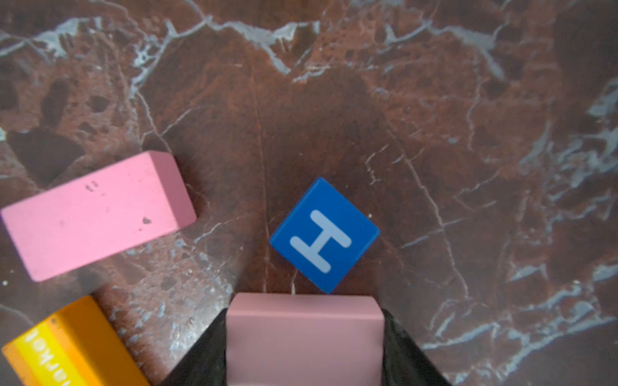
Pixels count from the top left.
To keep the pink block located at (123, 205) from colliding with the blue cube located at (324, 235), which sideways direction in the image should it not be moved, left or right?
right
Drawing a vertical line through the pink block located at (123, 205), how many of the blue cube located at (324, 235) and the pink block located at (123, 205) lie strictly to its left in the picture: none or one?
none
Suppose the image is cut in two down the middle and only the left piece is saved. Is the orange Supermarket block located at (71, 351) in the saved piece?
yes
If the photo were flipped upside down, which of the orange Supermarket block located at (71, 351) or the blue cube located at (324, 235) would end up nearer the top edge?
the orange Supermarket block
Counting pixel rows from the top of the image, which of the pink block located at (123, 205) or the orange Supermarket block located at (71, 351) has the lower row index?
the pink block
